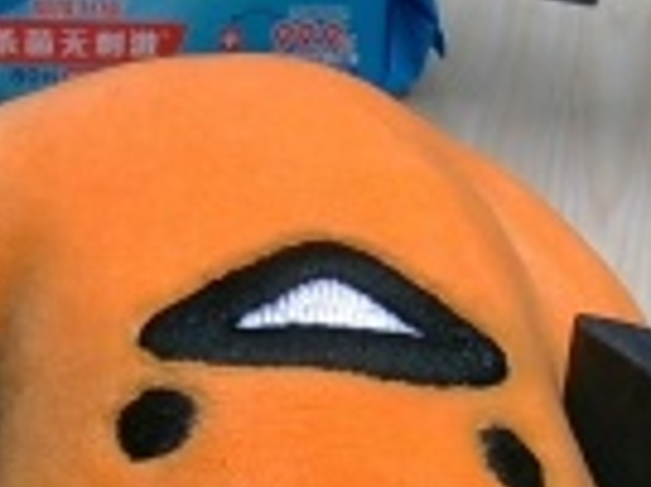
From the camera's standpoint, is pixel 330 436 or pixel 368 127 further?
pixel 368 127

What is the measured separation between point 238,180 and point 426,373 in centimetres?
3.0

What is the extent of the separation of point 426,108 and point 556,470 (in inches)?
10.21

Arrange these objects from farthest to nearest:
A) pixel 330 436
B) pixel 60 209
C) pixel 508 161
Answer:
pixel 508 161 → pixel 60 209 → pixel 330 436

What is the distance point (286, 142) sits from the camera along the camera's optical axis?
0.116m

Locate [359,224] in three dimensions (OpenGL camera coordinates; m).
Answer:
(0.003, 0.002, -0.104)

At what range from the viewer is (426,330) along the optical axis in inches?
3.74

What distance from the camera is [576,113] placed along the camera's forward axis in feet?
1.170

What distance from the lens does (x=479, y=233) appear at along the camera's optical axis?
11.7 cm

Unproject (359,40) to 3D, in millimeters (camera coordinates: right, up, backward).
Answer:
(9, 59, -316)

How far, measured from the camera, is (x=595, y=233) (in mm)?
296

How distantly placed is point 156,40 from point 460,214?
0.195 m

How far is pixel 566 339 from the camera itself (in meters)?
0.120

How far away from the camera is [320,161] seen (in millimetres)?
114

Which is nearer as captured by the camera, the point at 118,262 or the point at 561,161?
the point at 118,262

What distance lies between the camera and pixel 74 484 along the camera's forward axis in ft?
0.265

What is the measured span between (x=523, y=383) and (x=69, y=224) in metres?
0.048

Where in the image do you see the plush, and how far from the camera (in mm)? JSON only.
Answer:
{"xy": [296, 229], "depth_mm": 100}
